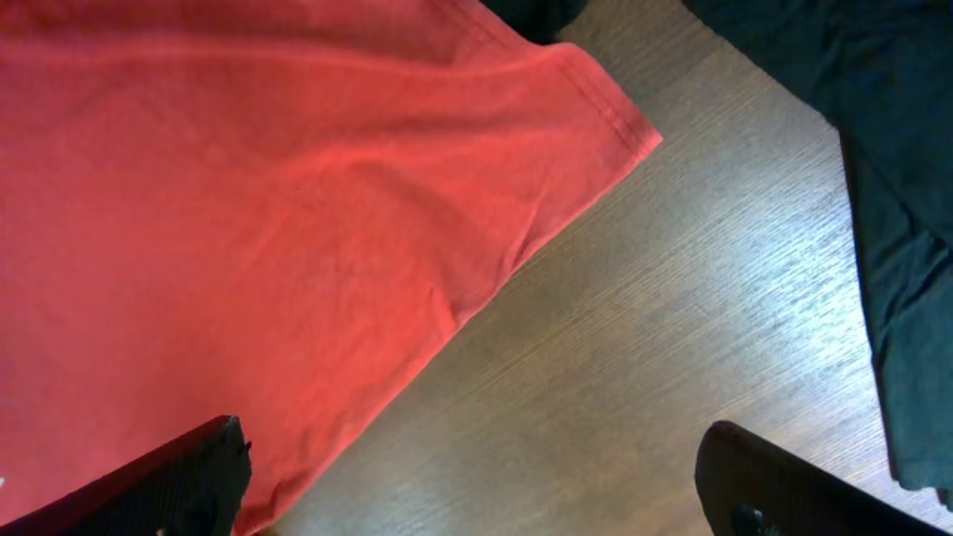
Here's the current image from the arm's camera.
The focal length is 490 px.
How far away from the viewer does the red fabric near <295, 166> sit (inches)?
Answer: 10.9 inches.
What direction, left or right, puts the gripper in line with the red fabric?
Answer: Left.
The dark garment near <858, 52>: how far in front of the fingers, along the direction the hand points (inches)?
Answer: 7.2 inches.
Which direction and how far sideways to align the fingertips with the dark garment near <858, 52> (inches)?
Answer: 7.3 inches to the right.
